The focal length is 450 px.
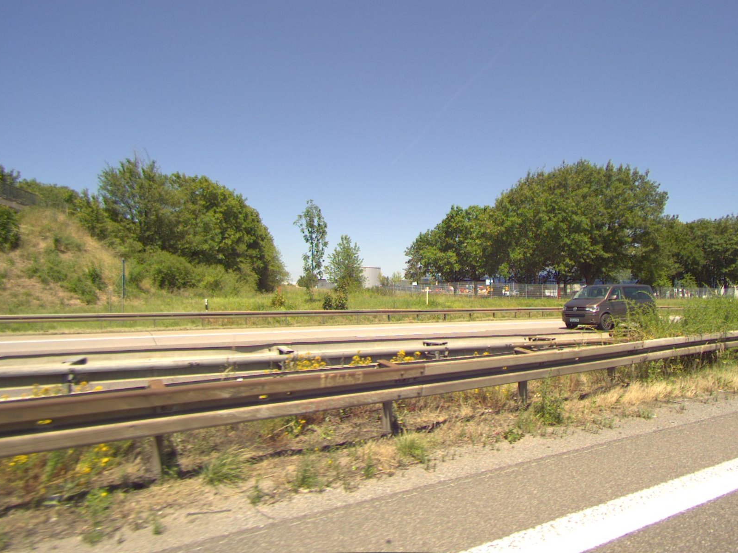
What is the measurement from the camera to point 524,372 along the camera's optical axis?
16.3 feet

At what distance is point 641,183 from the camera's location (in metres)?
56.9

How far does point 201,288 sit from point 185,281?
1.37 m

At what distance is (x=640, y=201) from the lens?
55.0 meters

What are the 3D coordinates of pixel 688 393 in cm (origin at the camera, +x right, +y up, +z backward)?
(448, -158, -617)

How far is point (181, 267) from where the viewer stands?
34706 millimetres

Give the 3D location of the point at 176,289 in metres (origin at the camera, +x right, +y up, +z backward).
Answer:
(-14.00, -0.93, -33.79)

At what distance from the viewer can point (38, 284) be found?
960 inches

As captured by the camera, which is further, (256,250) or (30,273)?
(256,250)

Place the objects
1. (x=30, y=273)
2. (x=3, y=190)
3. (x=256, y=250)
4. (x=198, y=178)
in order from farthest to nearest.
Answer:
(x=256, y=250)
(x=198, y=178)
(x=3, y=190)
(x=30, y=273)

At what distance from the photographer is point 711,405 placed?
561 centimetres

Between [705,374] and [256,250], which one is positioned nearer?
[705,374]

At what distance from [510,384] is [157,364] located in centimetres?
389

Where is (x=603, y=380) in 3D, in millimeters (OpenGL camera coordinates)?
(3362, -1434, -6373)

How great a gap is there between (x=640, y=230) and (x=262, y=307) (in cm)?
5319

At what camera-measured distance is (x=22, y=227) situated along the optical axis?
27.0 m

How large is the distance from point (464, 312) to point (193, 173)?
104ft

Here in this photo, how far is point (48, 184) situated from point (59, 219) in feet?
126

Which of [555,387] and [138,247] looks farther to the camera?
[138,247]

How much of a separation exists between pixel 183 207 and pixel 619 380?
3898 centimetres

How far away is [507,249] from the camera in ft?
174

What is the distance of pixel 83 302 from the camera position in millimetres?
24575

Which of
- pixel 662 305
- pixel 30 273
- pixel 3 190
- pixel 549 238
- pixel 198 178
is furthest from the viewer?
pixel 549 238
